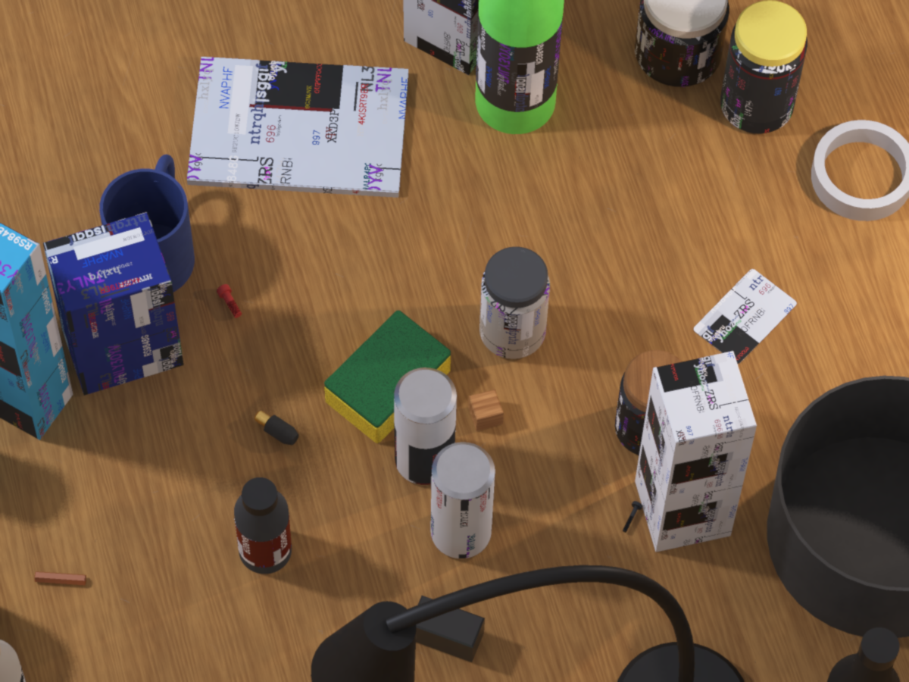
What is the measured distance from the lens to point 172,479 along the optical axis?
2.671m

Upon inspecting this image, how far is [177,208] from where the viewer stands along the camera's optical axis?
273.5 cm

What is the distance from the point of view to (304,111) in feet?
9.300

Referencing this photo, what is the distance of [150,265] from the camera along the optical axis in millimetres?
2586

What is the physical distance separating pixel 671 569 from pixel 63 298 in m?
0.577

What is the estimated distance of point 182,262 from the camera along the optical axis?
272.7 centimetres

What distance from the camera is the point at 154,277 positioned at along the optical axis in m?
2.581

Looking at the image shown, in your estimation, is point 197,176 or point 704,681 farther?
point 197,176

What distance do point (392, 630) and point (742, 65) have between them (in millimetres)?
773

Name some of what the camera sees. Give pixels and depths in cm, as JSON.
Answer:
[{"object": "can", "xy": [462, 499], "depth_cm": 252.4}, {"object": "bolt", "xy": [229, 299], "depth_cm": 274.2}]

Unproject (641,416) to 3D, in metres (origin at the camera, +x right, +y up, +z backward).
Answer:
(0.162, -0.065, -2.614)

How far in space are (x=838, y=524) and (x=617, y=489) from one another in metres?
0.196

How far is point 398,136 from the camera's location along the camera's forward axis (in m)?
2.824

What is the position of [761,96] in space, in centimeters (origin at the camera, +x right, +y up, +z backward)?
(28.2, 22.5, -277.7)

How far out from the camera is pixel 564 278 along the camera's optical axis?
108.99 inches

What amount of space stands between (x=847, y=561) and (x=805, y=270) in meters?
0.291
